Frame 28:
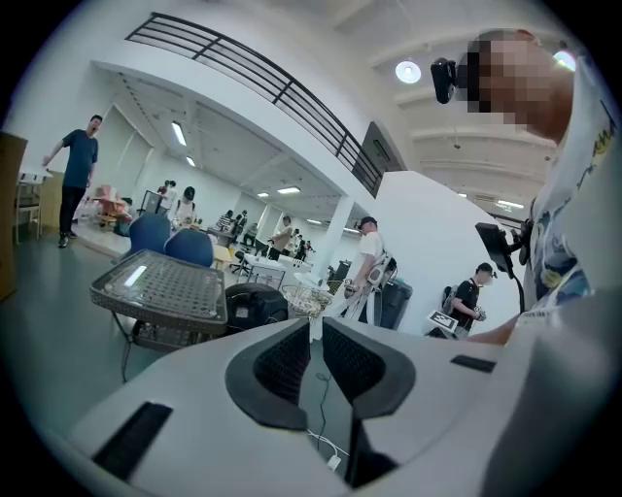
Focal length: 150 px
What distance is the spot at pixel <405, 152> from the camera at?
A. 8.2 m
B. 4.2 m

B

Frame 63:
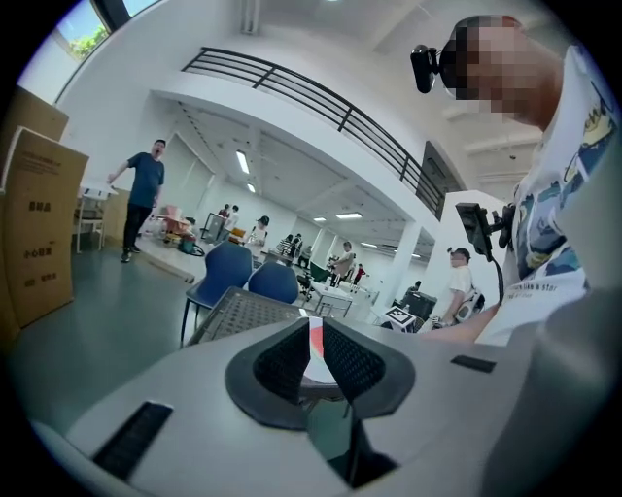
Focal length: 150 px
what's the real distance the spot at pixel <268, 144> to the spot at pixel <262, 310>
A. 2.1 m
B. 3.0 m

B

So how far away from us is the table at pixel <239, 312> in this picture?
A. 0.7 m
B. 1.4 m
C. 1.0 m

A

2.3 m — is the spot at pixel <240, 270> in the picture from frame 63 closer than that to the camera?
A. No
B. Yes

B

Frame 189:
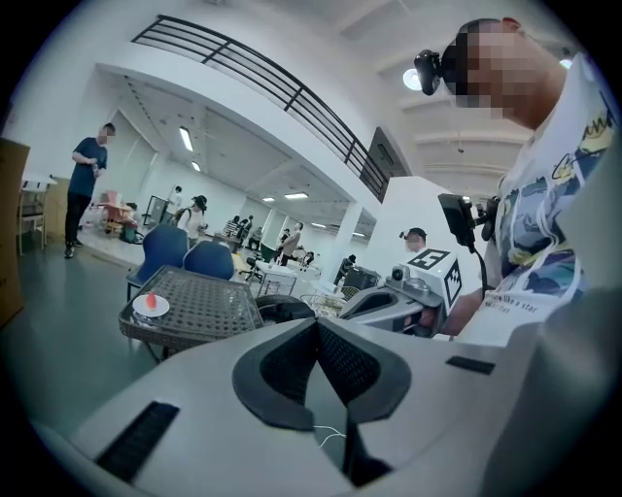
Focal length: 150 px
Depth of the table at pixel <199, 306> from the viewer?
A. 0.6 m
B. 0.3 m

A

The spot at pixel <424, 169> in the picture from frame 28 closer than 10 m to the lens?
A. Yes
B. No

A

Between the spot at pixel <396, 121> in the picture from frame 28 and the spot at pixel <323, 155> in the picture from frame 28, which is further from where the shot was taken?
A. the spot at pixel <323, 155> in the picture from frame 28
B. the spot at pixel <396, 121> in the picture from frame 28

B

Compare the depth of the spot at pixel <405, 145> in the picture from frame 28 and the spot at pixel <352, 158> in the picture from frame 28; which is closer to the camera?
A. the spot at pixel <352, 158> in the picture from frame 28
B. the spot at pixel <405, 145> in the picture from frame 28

A

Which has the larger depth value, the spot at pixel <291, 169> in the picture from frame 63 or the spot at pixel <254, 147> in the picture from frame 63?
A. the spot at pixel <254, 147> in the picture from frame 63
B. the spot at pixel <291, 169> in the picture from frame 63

B

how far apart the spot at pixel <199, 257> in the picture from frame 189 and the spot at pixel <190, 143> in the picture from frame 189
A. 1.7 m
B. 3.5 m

B

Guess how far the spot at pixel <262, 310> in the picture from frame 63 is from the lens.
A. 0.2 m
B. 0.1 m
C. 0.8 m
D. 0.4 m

C

